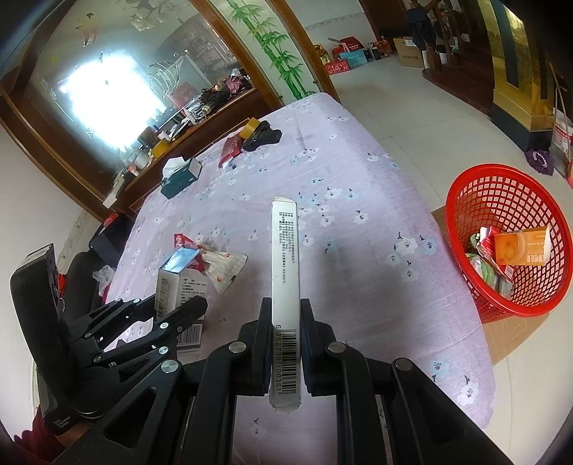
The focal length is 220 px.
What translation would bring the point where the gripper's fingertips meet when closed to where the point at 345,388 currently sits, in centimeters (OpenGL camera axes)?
(1.9, -0.8, 7.2)

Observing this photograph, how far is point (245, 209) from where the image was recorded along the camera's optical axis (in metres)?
0.423

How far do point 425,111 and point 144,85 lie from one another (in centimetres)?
357.4

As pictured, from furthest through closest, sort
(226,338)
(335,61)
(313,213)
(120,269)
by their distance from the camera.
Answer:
(335,61)
(120,269)
(313,213)
(226,338)

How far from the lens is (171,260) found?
0.180m

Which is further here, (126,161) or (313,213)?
(126,161)

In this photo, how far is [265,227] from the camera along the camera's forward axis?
1.202 feet

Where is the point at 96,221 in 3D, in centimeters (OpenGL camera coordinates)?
(-142.5, 20.2, -123.2)

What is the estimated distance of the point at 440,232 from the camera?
21.0 centimetres

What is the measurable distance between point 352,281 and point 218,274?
0.674 ft

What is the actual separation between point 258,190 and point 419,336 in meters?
0.379

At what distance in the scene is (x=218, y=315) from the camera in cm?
31.7

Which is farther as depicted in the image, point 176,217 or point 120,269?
point 120,269

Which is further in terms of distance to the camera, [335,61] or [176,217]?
[335,61]

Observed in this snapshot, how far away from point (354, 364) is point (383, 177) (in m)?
0.296

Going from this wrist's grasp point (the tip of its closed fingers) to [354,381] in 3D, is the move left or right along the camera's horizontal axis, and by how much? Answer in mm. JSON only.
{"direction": "right", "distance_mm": 22}

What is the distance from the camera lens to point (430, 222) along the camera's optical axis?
0.729 ft

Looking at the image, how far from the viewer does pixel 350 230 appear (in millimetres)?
279

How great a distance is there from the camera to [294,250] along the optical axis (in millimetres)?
112

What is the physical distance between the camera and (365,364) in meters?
0.067

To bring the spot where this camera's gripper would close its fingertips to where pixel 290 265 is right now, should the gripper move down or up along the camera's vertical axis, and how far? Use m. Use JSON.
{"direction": "up", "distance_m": 0.028}

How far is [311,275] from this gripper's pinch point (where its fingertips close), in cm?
15.1

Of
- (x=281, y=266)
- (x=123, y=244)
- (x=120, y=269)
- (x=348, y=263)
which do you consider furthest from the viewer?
(x=123, y=244)

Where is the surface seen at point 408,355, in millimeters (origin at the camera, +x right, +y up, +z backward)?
(120, -103, -165)

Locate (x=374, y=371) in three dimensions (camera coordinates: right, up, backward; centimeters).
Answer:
(3.4, -4.6, -6.6)

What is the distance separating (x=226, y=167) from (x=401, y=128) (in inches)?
62.04

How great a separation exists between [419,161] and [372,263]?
1359 millimetres
